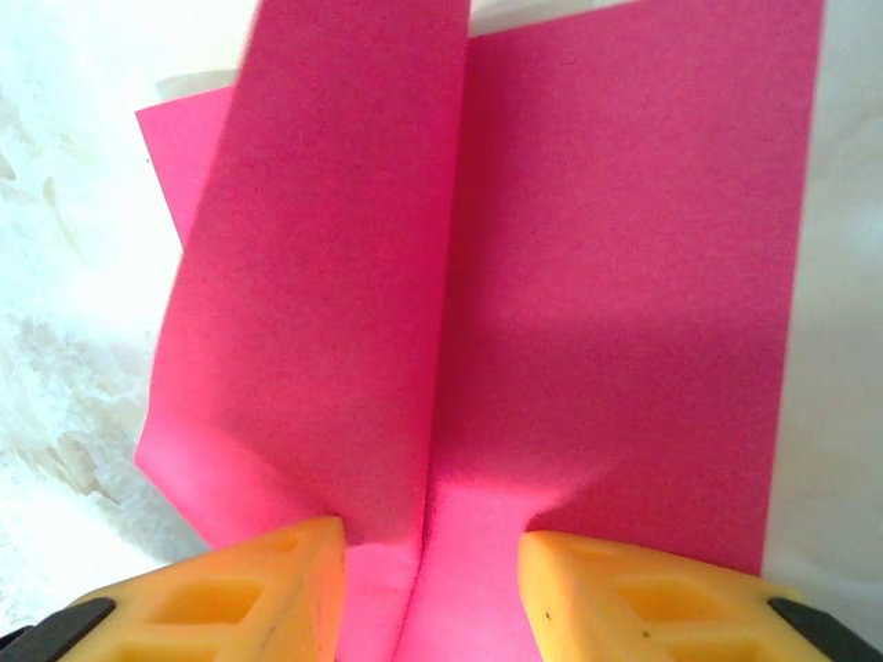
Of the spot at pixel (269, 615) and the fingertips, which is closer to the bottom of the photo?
The spot at pixel (269, 615) is closer to the bottom edge than the fingertips.

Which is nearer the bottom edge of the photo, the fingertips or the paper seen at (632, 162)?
The fingertips are closer to the bottom edge than the paper seen at (632, 162).

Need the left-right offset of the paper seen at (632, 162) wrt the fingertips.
Best guess: 0.020 m to the right.

